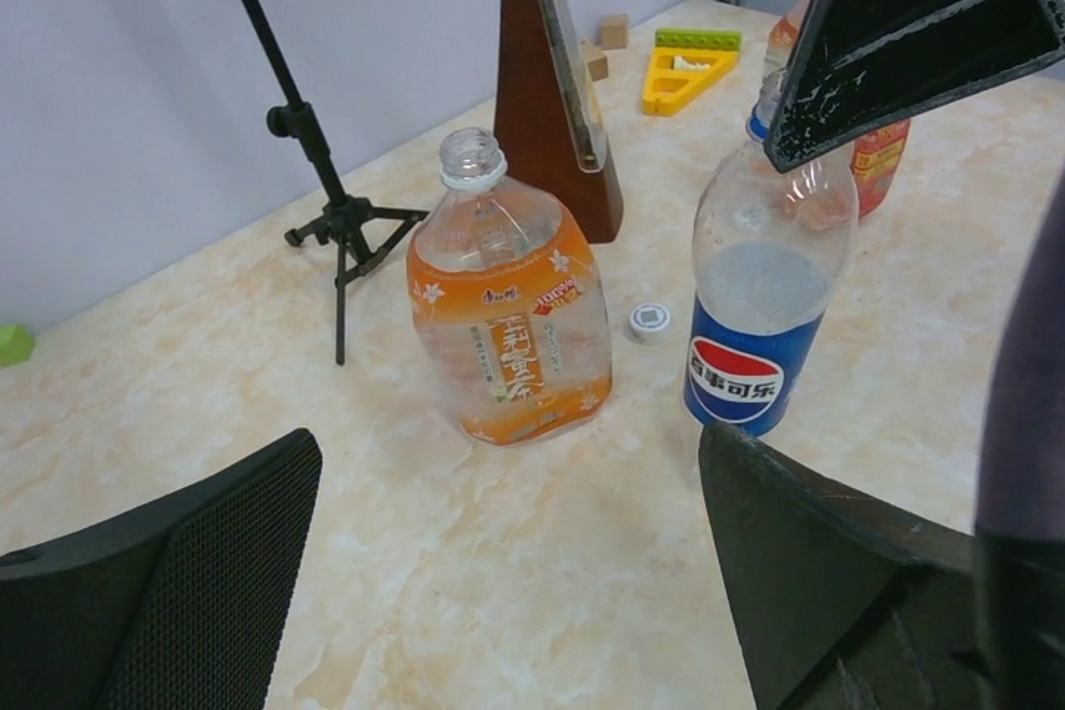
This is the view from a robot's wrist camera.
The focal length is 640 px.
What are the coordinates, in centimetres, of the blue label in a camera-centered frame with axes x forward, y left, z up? (28.5, -10.3, -0.5)
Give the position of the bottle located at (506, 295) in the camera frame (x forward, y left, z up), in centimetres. (31.5, 0.2, 2.9)
